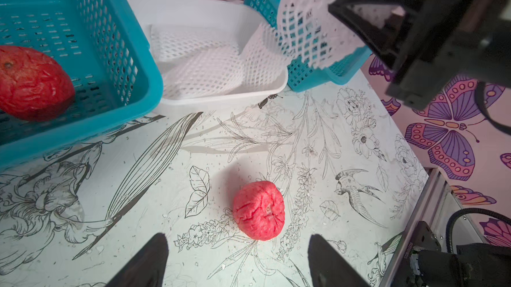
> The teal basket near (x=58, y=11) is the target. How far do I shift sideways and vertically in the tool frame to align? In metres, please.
left by 0.247, then up by 0.113
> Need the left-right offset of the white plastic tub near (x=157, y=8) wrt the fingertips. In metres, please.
left by 0.115
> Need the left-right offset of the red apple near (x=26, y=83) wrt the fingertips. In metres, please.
left by 0.198
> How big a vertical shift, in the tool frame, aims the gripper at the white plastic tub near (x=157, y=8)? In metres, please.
up by 0.116
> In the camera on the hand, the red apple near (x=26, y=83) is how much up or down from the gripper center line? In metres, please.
up by 0.048
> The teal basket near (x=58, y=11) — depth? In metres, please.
0.262
